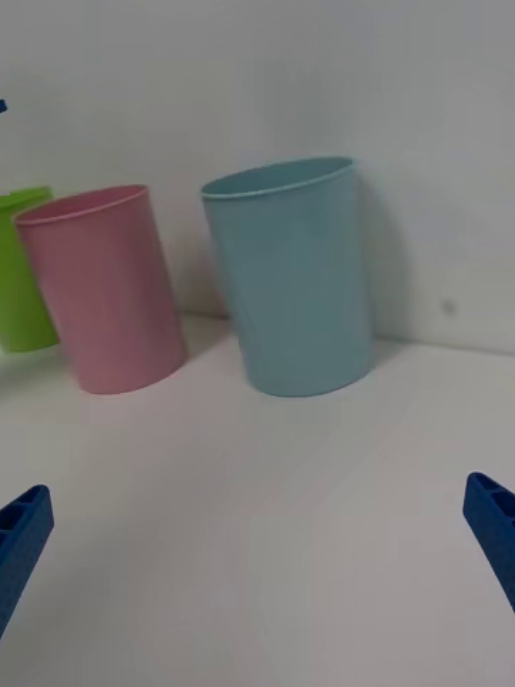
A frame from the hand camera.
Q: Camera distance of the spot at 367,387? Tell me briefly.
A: 56.6cm.
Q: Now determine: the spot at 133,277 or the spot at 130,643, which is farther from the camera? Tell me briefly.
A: That's the spot at 133,277.
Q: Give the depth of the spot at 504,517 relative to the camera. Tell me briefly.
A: Roughly 12.6cm.
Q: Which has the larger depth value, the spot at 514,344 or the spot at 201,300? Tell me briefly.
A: The spot at 201,300 lies farther out.
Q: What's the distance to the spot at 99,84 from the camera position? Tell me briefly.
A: I'd say 74.1cm.
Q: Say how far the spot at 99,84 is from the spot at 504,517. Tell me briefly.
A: approx 77.3cm
